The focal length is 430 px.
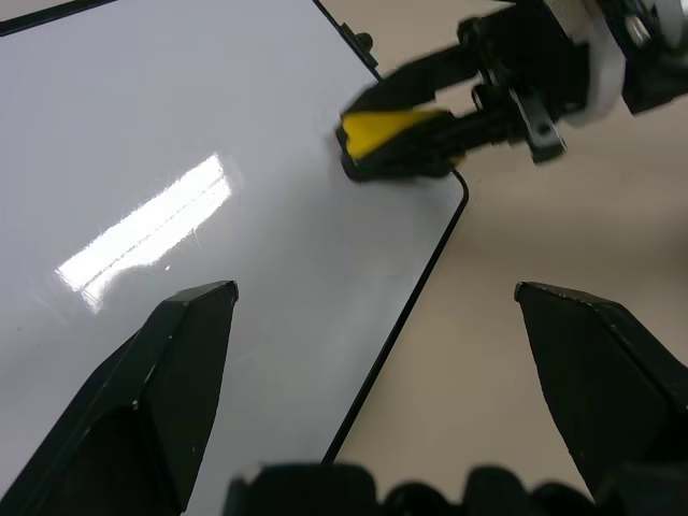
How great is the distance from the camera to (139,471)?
0.202 ft

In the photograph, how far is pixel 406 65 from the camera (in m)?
0.20

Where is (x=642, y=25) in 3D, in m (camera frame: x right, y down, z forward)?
(0.107, -0.085, 0.150)

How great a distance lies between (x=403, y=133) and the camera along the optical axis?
0.638ft

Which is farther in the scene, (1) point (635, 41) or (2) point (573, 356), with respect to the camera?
(1) point (635, 41)

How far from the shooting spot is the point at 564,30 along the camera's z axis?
0.17m

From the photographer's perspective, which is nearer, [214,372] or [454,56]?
[214,372]

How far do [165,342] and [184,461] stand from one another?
0.02 meters

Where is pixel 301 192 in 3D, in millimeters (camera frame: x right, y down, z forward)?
(-21, -32, 203)

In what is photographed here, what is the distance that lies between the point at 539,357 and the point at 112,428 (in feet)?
0.28

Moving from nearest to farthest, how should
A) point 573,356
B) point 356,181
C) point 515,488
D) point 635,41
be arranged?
point 515,488 → point 573,356 → point 635,41 → point 356,181

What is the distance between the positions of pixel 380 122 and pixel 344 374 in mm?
119

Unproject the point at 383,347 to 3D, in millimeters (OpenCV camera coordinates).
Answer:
(18, 42, 202)

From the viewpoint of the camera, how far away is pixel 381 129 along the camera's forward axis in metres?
0.20

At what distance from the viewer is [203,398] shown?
7.9cm

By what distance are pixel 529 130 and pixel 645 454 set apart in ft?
0.47

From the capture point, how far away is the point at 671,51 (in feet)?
0.49

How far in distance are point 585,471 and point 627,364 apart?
0.081 feet

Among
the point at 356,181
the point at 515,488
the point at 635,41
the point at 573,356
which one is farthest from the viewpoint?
the point at 356,181

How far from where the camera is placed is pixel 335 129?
0.22m

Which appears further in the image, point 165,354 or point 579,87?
point 579,87

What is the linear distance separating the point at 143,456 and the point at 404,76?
0.620ft

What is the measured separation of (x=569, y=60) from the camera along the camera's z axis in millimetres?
169
